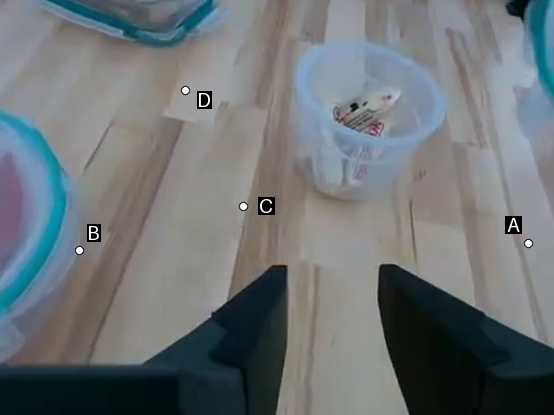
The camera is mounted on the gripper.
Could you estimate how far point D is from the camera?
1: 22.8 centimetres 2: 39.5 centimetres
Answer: 2
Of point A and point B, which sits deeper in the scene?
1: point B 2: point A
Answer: 2
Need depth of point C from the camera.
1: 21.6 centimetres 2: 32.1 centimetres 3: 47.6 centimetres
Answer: 2
